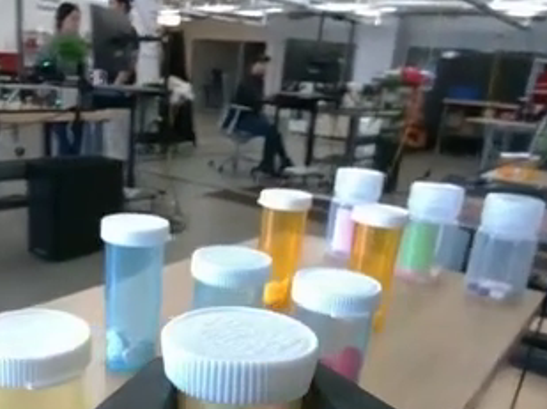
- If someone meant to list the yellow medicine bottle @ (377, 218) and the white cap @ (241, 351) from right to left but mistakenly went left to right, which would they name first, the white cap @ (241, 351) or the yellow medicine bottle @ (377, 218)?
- the white cap
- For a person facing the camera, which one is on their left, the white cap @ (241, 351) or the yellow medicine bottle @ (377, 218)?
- the yellow medicine bottle
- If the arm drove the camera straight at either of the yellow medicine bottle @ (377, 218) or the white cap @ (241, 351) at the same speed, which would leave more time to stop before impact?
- the yellow medicine bottle
